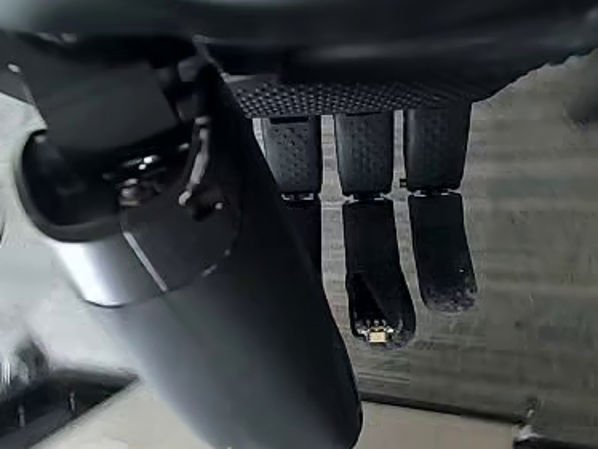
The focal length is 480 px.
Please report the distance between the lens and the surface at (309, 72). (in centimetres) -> 6.5 centimetres
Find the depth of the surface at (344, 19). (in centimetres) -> 5.1 centimetres
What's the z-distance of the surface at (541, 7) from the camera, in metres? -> 0.051 metres
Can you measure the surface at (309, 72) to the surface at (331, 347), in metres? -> 0.047 metres
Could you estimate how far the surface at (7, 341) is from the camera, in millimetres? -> 1046 millimetres
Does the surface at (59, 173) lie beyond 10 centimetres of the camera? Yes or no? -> no
